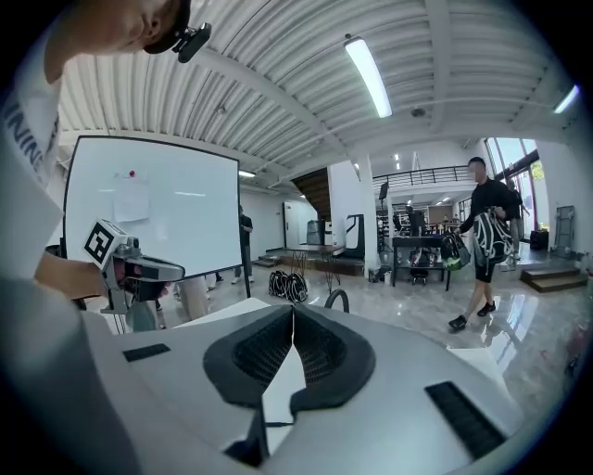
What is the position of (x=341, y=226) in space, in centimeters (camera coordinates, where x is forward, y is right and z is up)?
(358.7, 116.4, 25.0)

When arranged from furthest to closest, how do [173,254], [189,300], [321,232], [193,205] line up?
[321,232], [189,300], [193,205], [173,254]

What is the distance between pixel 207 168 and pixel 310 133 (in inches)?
90.62

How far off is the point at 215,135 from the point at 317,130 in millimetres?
1870

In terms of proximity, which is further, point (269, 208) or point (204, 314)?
point (269, 208)

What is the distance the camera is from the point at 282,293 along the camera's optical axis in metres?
2.188

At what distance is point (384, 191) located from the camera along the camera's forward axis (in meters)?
2.967

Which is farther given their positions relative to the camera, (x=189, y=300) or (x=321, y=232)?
(x=321, y=232)

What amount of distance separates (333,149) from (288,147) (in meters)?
1.047

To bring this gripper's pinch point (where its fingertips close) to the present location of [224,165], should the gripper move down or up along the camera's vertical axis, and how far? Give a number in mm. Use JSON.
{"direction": "up", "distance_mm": 627}

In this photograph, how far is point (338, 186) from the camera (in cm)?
357.6

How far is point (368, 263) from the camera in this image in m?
2.711

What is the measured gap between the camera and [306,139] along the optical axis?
2566 millimetres

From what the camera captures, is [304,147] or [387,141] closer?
[387,141]

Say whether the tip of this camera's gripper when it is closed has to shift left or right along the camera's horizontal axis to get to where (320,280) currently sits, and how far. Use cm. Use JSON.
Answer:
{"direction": "right", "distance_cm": 49.6}

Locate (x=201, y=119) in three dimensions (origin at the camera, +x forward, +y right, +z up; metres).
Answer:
(1.568, -1.514, 1.854)

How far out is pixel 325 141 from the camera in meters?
2.636

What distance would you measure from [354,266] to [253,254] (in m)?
3.422

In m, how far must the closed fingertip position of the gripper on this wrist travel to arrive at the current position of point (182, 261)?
0.973

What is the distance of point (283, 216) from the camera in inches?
219.91

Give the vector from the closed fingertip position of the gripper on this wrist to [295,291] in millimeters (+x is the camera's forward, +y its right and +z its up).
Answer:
(1878, -24, -764)

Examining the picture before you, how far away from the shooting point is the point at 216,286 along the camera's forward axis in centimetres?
273.9

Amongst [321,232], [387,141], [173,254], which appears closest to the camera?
[173,254]

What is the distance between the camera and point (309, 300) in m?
2.106

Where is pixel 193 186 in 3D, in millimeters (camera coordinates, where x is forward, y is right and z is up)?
(802, -712, 345)

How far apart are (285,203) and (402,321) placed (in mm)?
5035

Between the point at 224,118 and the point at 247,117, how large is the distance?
37.4 centimetres
